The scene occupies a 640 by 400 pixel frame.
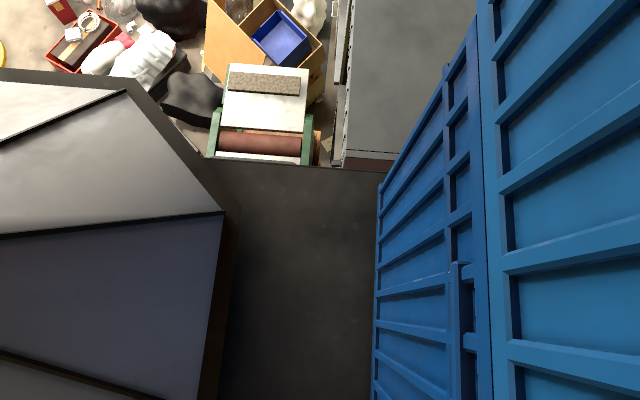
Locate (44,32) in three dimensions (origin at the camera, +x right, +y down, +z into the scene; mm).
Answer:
(-1789, -1088, 2499)

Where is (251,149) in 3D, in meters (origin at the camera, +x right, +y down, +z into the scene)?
(-0.257, -0.190, 1.444)

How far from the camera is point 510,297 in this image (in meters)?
0.133

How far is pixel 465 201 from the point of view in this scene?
19.2cm

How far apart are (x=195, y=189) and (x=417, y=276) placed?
0.835 ft

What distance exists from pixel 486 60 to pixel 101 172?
348mm

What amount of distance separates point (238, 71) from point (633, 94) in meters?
1.569

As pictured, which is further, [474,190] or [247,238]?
[247,238]

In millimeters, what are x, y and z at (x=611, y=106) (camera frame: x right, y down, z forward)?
(69, -22, 91)

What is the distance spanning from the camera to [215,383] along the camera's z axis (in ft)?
1.199

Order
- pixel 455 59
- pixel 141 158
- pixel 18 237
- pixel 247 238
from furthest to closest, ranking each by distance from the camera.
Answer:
pixel 247 238 > pixel 141 158 > pixel 18 237 > pixel 455 59

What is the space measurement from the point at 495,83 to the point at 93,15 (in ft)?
9.404

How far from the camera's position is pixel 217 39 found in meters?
1.828

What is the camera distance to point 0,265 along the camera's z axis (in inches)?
11.39

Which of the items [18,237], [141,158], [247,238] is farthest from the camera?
[247,238]

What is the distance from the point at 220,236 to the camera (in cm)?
40.4

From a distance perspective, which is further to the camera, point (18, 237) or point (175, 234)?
point (175, 234)

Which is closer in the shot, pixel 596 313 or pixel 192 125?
pixel 596 313

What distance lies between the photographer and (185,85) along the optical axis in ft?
7.133

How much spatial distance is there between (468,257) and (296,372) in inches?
11.17

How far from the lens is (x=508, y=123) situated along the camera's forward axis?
0.489 ft

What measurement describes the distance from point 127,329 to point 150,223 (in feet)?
0.312

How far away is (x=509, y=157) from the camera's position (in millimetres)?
147
